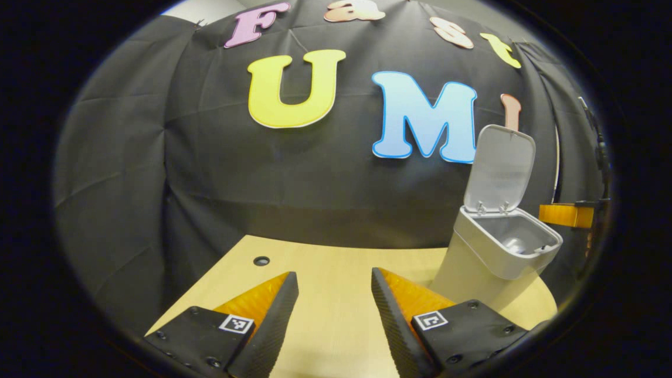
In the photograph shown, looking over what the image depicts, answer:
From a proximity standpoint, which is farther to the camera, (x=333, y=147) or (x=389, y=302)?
(x=333, y=147)

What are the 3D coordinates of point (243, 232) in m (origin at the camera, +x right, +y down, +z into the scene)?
(-0.377, 0.201, 0.678)

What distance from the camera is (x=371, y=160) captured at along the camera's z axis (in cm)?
54.5

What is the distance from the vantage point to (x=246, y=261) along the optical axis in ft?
1.773

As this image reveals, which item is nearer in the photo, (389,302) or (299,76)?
(389,302)

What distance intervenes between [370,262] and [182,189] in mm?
875

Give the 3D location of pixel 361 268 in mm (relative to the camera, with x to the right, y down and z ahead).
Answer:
(83, 289, 546)

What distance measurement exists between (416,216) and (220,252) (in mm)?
860

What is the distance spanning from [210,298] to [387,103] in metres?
0.809

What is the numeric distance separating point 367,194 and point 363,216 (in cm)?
8.5

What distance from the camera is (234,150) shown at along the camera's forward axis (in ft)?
1.890

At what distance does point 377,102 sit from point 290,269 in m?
0.638

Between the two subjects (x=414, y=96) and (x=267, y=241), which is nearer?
(x=414, y=96)

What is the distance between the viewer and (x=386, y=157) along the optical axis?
0.531 meters

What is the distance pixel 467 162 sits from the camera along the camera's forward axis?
1.553ft

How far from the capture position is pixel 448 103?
0.446 metres

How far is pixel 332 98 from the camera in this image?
49.5 centimetres

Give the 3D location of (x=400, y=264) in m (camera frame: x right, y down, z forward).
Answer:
(0.219, 0.287, 0.556)

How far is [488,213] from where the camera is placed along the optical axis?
0.315 meters

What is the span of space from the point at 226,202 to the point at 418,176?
70.0cm

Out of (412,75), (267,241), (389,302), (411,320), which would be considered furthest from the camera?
(267,241)

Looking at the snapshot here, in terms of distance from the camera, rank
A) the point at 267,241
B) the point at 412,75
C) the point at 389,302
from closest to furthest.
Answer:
the point at 389,302 → the point at 412,75 → the point at 267,241

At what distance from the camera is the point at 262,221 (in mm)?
650
